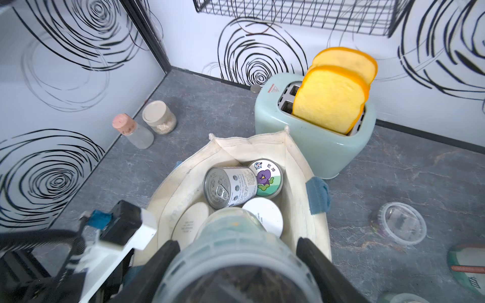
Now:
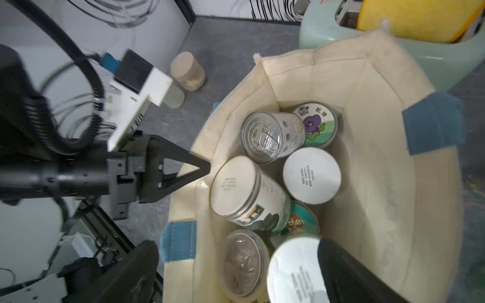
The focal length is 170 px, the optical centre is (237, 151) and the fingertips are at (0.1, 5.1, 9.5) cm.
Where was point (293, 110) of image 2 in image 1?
[249, 165]
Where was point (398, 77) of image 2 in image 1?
[300, 161]
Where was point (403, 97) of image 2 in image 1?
[305, 174]
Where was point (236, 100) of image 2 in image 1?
[195, 161]
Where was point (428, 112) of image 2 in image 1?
[313, 188]
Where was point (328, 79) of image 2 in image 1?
[267, 150]
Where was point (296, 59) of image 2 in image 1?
[238, 140]
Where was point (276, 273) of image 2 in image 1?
out of view
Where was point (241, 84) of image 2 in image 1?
[198, 152]
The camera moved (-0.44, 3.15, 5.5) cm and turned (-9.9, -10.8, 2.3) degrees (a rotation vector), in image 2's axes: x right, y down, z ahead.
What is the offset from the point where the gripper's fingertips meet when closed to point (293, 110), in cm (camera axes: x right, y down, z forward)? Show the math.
Same point in image 1: (249, 165)
Lens distortion: small, but non-square pixels can throw off triangulation
Depth ≈ 31.1 cm
Right of the camera ≈ 10.1 cm
Down from the camera ≈ -7.0 cm
From the fingertips = (right, down, depth) − fingertips = (10.1, -7.0, 31.1) − (0.1, 5.1, 9.5) = (10.0, -12.1, 21.6) cm
Between the fingers? no
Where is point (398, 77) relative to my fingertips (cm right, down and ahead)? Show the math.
Same point in image 1: (300, 161)
Lens distortion: small, but non-square pixels can throw off triangulation
Depth ≈ 14.6 cm
Right of the camera ≈ 13.9 cm
Down from the camera ≈ -6.0 cm
From the fingertips = (right, down, depth) − fingertips = (13.9, -6.0, 14.6) − (0.1, 5.1, 9.5) = (13.8, -11.1, 5.1) cm
Between the fingers? no
